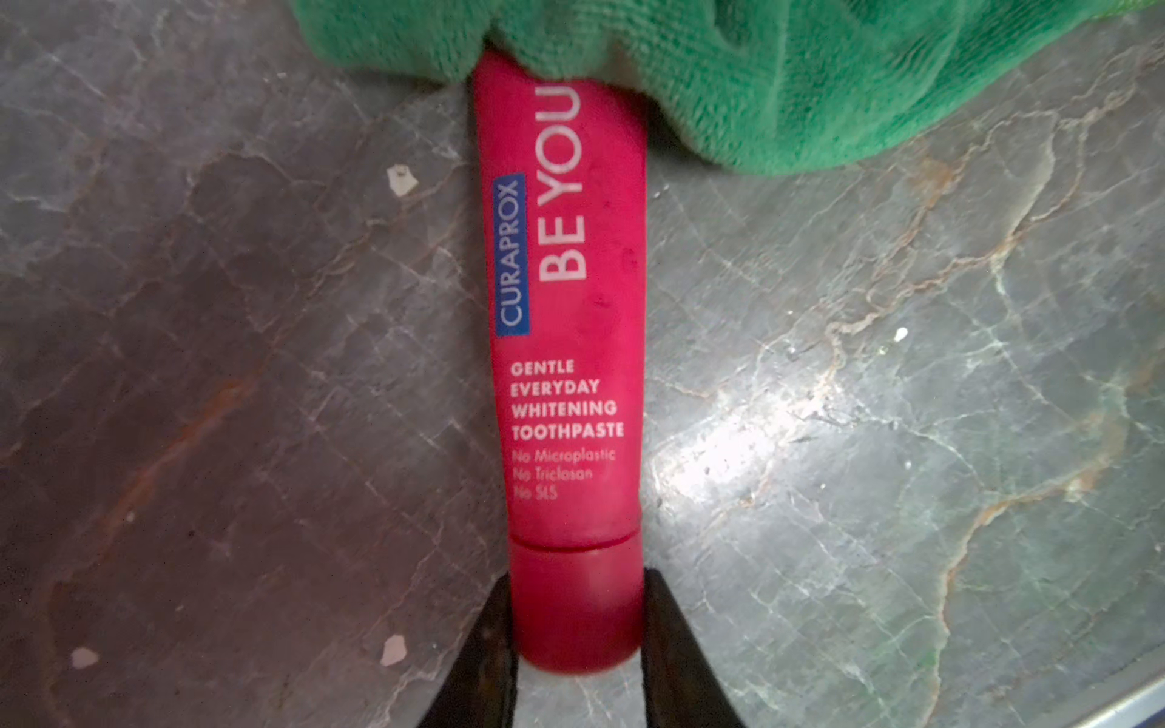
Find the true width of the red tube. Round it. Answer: Approximately 3 cm
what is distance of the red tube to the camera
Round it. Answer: Approximately 8 cm
